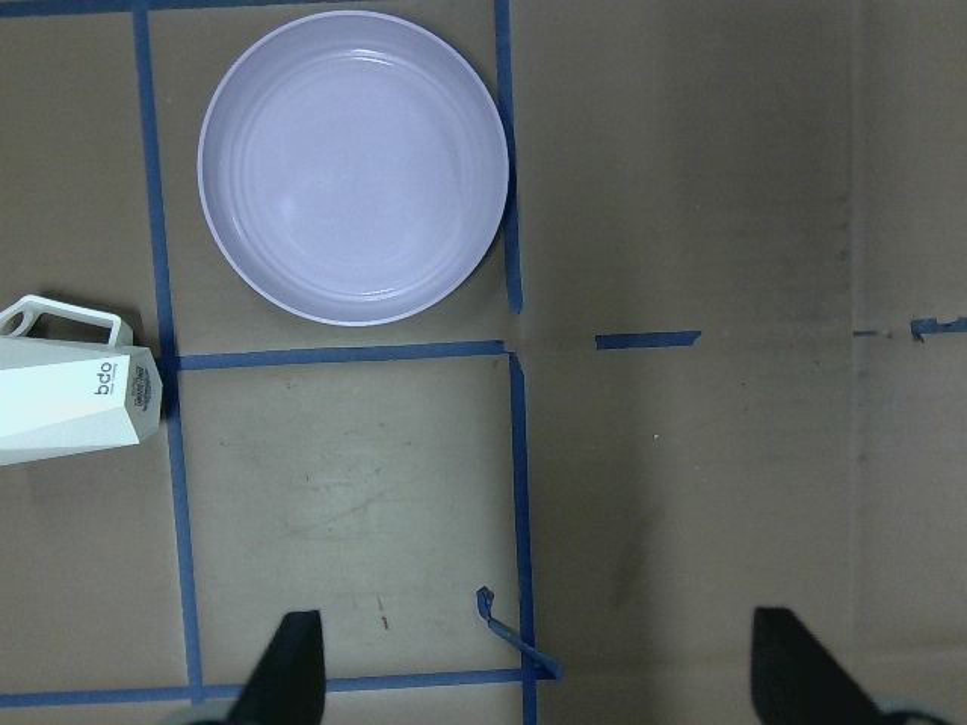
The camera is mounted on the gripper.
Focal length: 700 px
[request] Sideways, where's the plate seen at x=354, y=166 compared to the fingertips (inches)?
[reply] 4.0 to the left
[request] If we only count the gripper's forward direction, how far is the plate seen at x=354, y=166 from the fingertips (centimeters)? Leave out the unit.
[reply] 32.7
